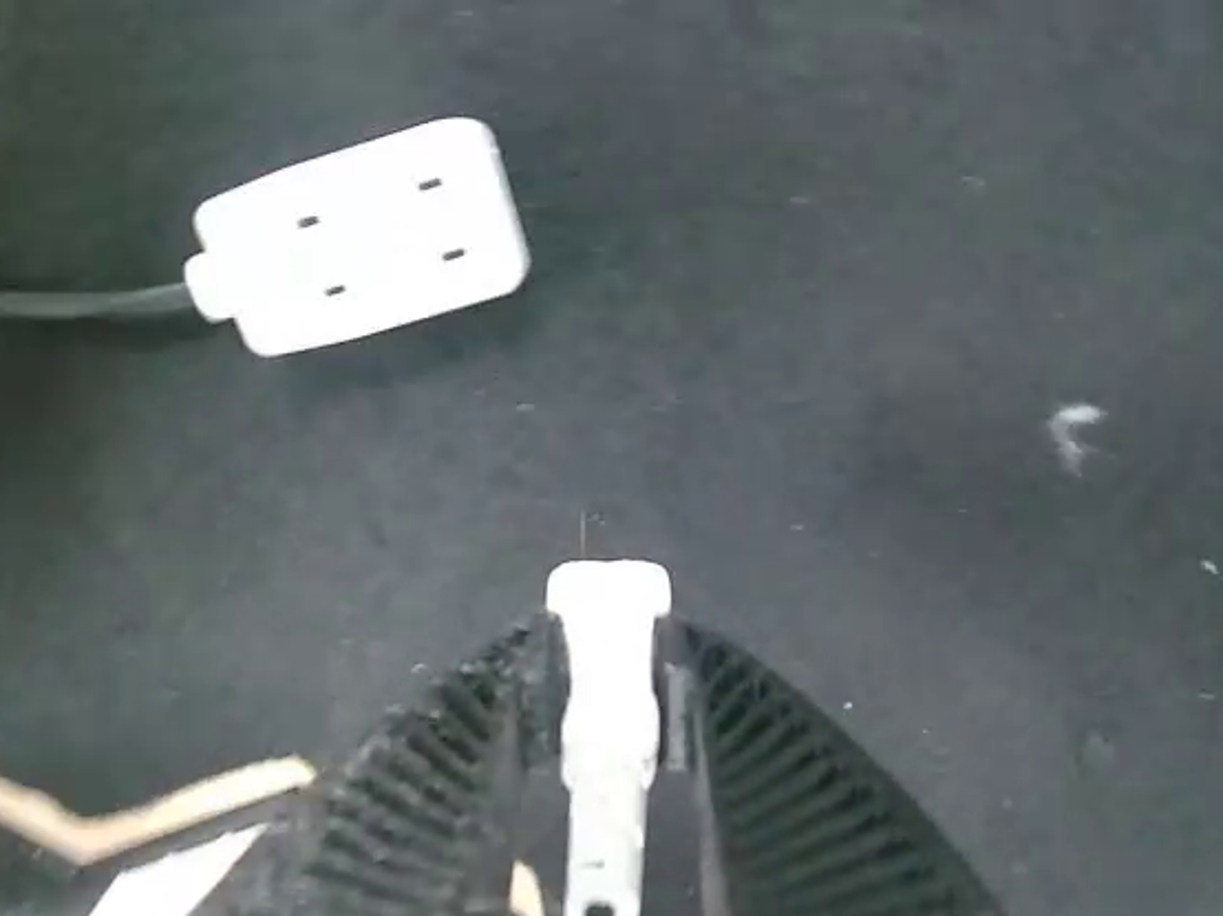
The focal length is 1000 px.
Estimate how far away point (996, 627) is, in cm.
21.9
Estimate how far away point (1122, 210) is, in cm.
18.9
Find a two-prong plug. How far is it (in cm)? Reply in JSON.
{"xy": [605, 665], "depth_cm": 12.9}
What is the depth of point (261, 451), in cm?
19.9
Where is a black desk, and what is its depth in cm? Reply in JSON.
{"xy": [1029, 265], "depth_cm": 19.2}
